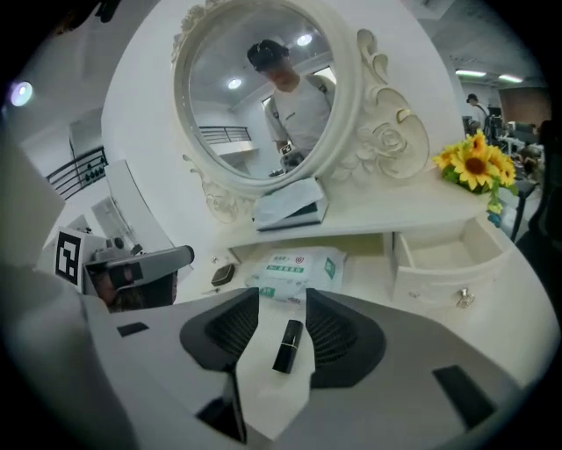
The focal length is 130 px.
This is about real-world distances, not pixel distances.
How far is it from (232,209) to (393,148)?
46.1 centimetres

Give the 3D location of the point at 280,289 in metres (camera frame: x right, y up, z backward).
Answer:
(-0.002, -0.106, -0.205)

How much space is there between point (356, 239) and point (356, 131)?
0.227 m

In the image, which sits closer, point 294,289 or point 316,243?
point 294,289

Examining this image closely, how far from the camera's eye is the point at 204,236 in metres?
0.660

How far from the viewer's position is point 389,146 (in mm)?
174

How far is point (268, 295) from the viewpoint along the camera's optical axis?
8.38 inches

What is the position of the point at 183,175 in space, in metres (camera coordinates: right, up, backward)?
(-0.406, 0.204, -0.456)

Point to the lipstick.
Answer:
(287, 345)

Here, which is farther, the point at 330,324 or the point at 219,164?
the point at 219,164

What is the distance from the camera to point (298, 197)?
0.781 feet

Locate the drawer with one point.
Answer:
[443, 256]

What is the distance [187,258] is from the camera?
0.470ft

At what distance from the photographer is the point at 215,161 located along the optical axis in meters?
0.375

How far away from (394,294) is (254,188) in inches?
14.31

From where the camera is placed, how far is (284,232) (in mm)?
266

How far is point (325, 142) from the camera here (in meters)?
0.224

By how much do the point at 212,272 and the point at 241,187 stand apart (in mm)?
301

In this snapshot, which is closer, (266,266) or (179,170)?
(266,266)
